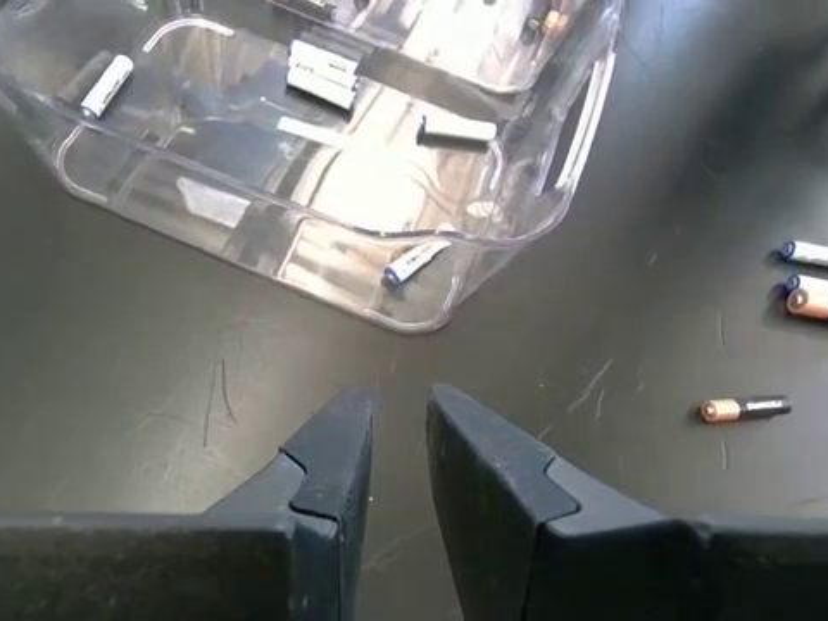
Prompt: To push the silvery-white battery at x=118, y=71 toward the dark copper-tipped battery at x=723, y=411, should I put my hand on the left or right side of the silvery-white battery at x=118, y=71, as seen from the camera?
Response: left

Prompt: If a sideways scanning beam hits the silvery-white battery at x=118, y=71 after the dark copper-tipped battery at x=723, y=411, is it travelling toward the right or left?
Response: left

